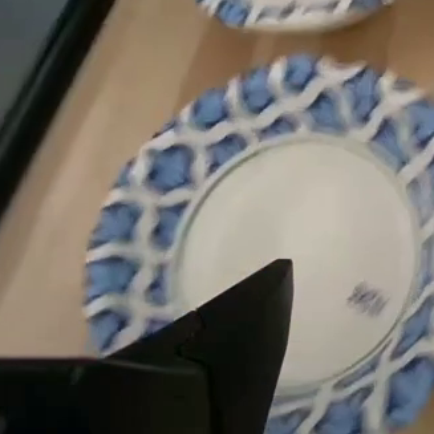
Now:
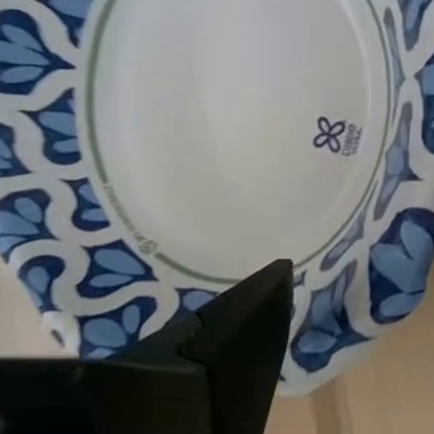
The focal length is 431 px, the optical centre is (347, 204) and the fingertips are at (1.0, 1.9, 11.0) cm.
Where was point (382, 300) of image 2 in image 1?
[395, 407]
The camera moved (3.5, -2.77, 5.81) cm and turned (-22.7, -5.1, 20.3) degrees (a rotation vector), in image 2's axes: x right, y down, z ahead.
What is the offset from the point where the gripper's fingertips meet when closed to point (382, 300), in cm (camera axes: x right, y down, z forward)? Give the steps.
In image 1: (395, 407)
Lens distortion: small
Corrected for the turn = (395, 407) rotated by (22.7, 5.1, -20.3) degrees = (462, 195)
Shift in y = 195 - 300 = -105 px
Pixels from centre = 195 - 204 = -9 px
Depth = (focal length * move down - pixels from centre * move ahead) / shift = (431 * (-2.77) - (-9) * 5.81) / (-105) = (-1193.87 - (-52.29)) / (-105) = -1141.58 / (-105) = 10.9 cm
Right of the camera = (x - centre x) * depth / focal length = (382 - 347) * 10.9 / 431 = 0.9 cm
Down from the camera = (y - centre y) * depth / focal length = (300 - 204) * 10.9 / 431 = 2.4 cm
From the fingertips = (right, down, depth) - fingertips = (0.9, 2.4, 10.9) - (1.0, 1.9, 11.0) = (-0.1, 0.5, -0.1) cm
If I closed now, would that point be between the fingertips? yes
